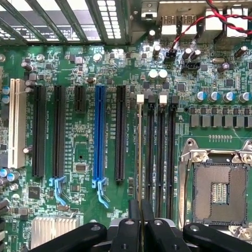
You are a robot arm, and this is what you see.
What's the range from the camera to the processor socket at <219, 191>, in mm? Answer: I'd say 196 millimeters.
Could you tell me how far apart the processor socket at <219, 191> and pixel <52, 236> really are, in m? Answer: Best guess: 0.166 meters.
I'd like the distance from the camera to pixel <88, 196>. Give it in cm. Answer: Looks like 20.4 centimeters.
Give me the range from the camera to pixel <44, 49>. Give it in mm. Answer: Estimated at 210 millimeters.
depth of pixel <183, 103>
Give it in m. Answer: Approximately 0.202 meters.
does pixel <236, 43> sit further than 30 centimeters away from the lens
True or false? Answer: false
